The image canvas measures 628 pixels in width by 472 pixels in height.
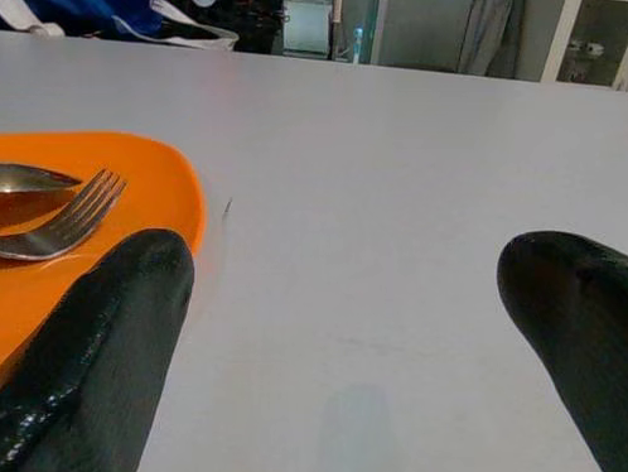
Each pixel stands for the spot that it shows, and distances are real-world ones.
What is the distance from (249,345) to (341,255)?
0.234 feet

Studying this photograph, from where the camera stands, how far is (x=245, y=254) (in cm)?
22.6

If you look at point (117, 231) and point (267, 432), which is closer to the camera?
point (267, 432)

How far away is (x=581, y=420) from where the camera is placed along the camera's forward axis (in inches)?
3.30

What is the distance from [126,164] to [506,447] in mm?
228

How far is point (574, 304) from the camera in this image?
0.267ft

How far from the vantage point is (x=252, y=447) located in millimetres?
144

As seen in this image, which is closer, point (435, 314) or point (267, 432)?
point (267, 432)

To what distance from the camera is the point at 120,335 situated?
0.069 metres

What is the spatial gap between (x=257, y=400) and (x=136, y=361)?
9.0cm

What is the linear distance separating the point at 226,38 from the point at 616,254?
713 mm

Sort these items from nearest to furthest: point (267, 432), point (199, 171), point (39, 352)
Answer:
point (39, 352) < point (267, 432) < point (199, 171)

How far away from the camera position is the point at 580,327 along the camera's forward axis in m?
0.081

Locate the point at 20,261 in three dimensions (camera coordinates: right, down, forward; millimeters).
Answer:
(-116, 10, 203)

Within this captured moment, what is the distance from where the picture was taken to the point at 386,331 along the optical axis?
193 mm

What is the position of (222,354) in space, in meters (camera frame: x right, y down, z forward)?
(-0.031, 0.040, 0.175)

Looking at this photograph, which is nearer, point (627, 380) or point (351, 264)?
point (627, 380)

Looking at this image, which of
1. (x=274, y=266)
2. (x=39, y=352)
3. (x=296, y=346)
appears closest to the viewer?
(x=39, y=352)

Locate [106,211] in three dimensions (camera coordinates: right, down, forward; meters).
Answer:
(-0.093, -0.011, 0.230)

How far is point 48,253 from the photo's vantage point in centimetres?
20.5

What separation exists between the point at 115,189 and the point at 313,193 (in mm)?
105

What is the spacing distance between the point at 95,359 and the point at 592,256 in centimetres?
7.3

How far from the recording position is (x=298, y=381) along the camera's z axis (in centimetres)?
16.7
